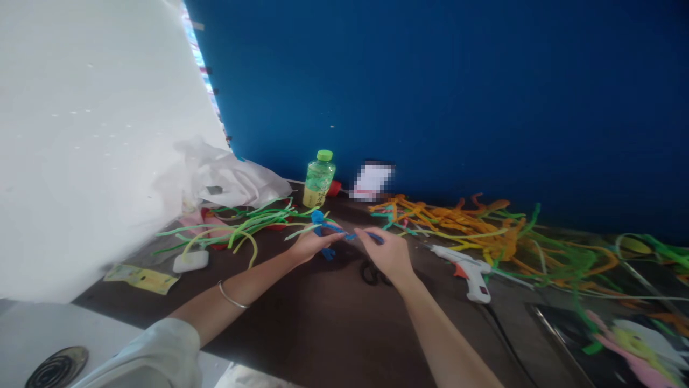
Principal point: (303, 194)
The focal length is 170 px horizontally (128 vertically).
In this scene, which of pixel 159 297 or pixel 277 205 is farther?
pixel 277 205

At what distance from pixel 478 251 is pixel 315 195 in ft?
1.379

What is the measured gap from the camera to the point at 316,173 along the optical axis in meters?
0.366

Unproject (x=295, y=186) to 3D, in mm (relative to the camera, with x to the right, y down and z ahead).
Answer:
(-25, -32, 542)

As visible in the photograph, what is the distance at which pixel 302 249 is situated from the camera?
31.0 cm

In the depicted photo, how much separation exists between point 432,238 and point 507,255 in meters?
0.131

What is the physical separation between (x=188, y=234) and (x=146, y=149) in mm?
243

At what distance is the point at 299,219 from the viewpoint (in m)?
0.447

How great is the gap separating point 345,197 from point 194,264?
1.371 ft

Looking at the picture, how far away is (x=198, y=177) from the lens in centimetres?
34.2

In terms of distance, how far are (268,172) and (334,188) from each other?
0.622 feet

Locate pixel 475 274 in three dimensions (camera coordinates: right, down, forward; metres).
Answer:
(0.339, 0.212, 0.338)

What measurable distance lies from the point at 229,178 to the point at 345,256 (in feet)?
1.133

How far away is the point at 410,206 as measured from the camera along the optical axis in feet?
1.537

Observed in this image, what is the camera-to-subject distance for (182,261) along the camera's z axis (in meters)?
0.316

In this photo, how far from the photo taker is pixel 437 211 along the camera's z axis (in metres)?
0.455

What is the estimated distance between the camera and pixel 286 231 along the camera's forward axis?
0.408 m

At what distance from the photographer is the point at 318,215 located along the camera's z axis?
34.7 centimetres

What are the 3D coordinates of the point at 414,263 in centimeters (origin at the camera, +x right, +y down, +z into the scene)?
(23.7, 19.7, 36.5)
